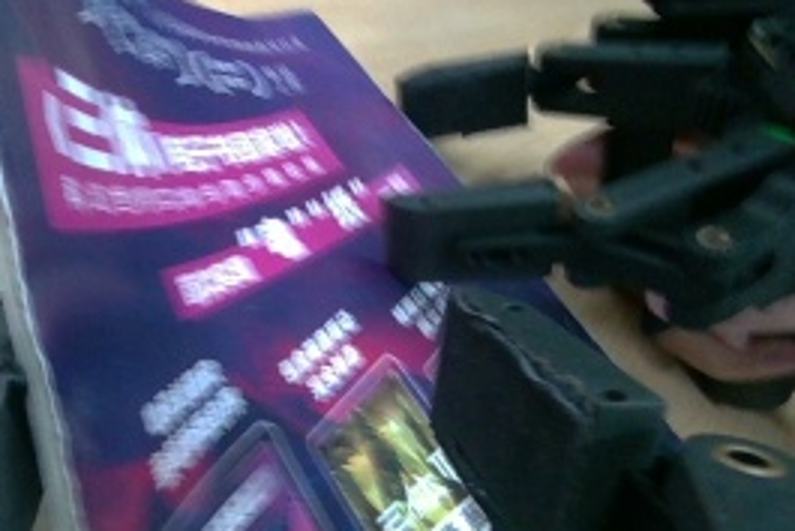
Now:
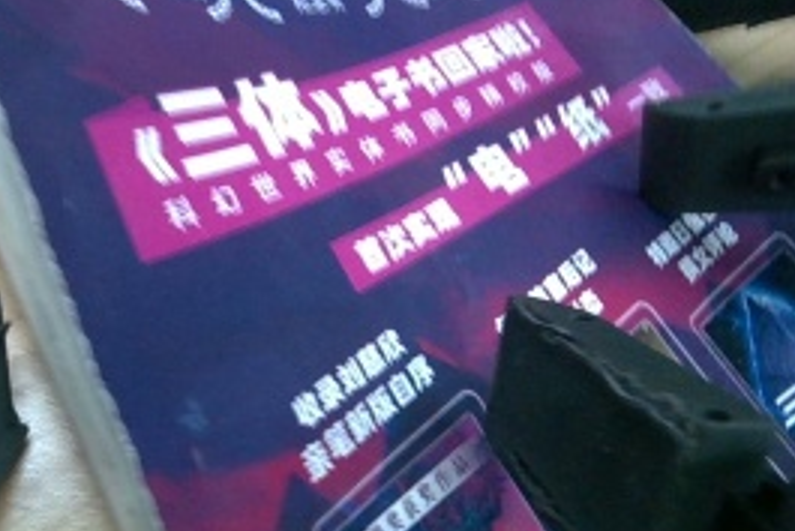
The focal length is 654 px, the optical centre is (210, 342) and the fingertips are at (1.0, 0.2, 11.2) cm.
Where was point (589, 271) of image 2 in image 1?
[348, 328]
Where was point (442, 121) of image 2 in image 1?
[235, 192]
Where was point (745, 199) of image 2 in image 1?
[455, 271]
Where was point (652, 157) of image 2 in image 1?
[393, 237]
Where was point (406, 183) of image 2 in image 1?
[211, 237]
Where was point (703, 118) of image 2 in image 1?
[419, 210]
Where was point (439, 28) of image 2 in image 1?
[231, 115]
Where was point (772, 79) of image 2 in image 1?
[487, 176]
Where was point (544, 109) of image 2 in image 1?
[312, 194]
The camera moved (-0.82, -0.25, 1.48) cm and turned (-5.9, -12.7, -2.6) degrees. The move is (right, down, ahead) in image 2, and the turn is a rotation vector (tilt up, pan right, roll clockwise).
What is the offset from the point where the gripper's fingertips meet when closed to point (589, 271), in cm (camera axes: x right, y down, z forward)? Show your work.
Same point in image 1: (348, 328)
Lens distortion: small
With the camera's turn undone = (348, 328) rotated by (5.9, 12.7, 2.6) degrees = (514, 267)
Shift in x = 514 - 589 = -75 px
Pixels from centre = 514 - 210 = 304 px
Depth = (focal length × move right - pixels from centre × move ahead) / shift = (654 × (-0.82) - 304 × 1.48) / (-75) = (-536.28 - 449.92) / (-75) = -986.2 / (-75) = 13.1 cm
Right of the camera = (x - centre x) × depth / focal length = (589 - 210) × 13.1 / 654 = 7.6 cm
Down from the camera = (y - centre y) × depth / focal length = (271 - 342) × 13.1 / 654 = -1.4 cm
From the fingertips = (right, down, depth) - fingertips = (7.6, -1.4, 13.1) - (1.0, 0.2, 11.2) = (6.6, -1.6, 1.9) cm
Would closing now pinch that exact spot? no
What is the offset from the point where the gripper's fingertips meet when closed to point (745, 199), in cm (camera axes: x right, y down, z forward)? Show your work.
Same point in image 1: (455, 271)
Lens distortion: too large to triangulate
Depth ≈ 12.5 cm
Right of the camera ≈ 10.4 cm
Down from the camera ≈ -2.8 cm
From the fingertips = (right, down, depth) - fingertips = (10.4, -2.8, 12.5) - (1.0, 0.2, 11.2) = (9.4, -3.0, 1.3) cm
Would closing now pinch that exact spot? no
